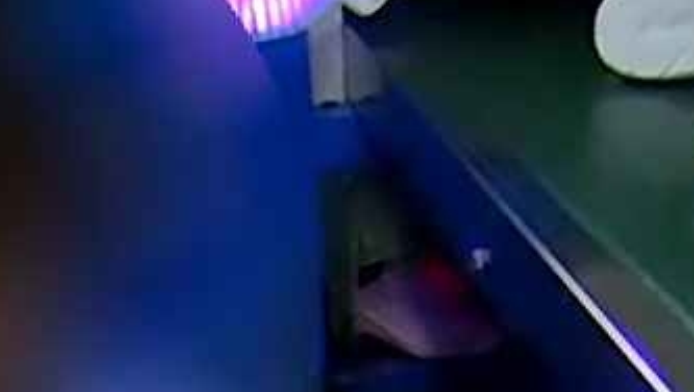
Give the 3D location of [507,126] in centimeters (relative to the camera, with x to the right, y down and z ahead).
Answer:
(14.0, -6.1, 110.3)

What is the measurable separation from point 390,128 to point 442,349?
12.01 inches

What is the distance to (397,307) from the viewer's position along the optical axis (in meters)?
1.20

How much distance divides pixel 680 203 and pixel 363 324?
19.64 inches

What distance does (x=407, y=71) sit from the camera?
99.8 cm

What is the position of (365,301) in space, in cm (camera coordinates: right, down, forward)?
(1.8, 9.9, 118.6)

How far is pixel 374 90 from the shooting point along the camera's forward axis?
99.9 cm

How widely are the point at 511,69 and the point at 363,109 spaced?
0.14 meters

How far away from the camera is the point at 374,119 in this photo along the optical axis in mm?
1022

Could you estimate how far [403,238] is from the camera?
1.14 m

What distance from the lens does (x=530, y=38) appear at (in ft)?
3.46

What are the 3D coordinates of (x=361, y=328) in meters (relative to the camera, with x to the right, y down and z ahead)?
(0.014, 0.127, 1.206)

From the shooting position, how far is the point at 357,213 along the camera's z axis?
1.10 m

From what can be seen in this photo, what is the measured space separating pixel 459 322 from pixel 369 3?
63.7 centimetres

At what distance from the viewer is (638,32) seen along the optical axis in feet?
2.73

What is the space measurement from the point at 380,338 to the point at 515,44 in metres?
0.33

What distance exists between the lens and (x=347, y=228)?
1.11m
